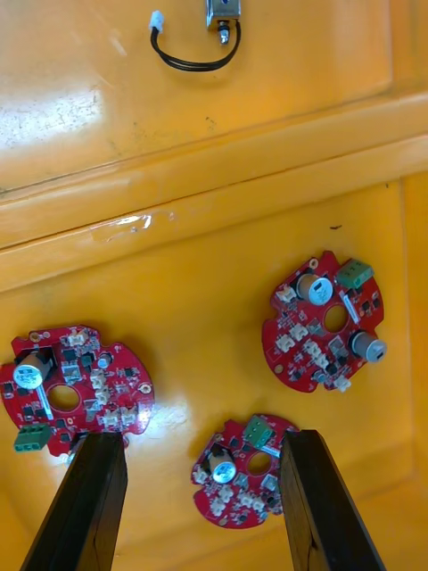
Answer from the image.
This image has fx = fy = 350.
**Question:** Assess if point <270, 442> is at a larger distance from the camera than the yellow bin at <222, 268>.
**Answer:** Yes.

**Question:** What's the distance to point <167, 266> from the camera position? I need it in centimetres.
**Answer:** Approximately 20.5 centimetres.

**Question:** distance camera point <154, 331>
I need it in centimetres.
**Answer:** Approximately 21.6 centimetres.

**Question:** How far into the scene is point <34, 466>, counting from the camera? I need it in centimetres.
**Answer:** Approximately 23.0 centimetres.

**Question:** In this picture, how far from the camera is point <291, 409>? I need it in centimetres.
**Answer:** Approximately 25.2 centimetres.

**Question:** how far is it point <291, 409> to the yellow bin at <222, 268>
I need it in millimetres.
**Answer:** Approximately 121 millimetres.

